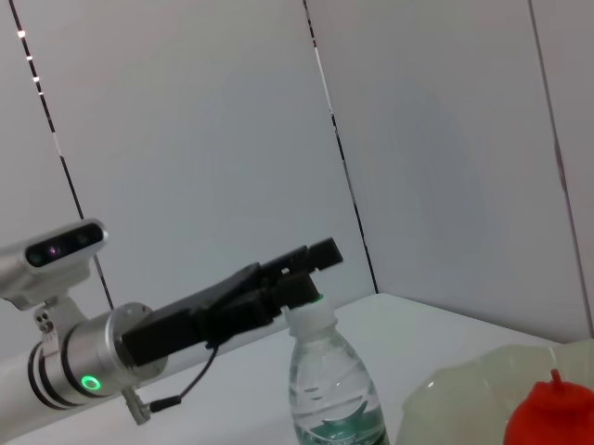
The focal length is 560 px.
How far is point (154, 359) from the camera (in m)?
0.362
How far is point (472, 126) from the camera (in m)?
0.637
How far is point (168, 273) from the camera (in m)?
0.815
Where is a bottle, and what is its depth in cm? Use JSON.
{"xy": [332, 396], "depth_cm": 35.8}
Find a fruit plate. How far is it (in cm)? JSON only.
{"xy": [462, 407], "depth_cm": 46.4}
